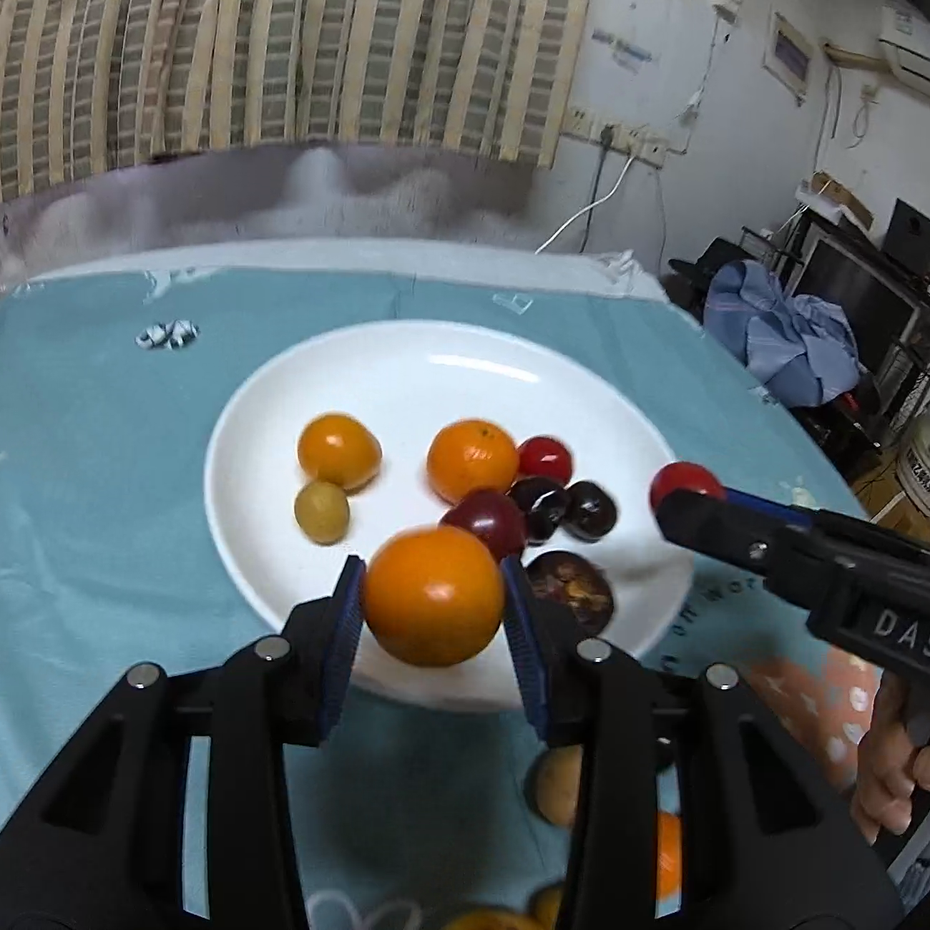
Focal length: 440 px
Prompt: Looking at a transparency of this image from the side where it reads correctly, is the teal cloth seen at (94,482) to the right or left?
A) right B) left
Response: B

Prompt: In a left-right mirrored copy of this photo, which side shows the small yellow fruit seen at (321,505), right or left?
A) right B) left
Response: A

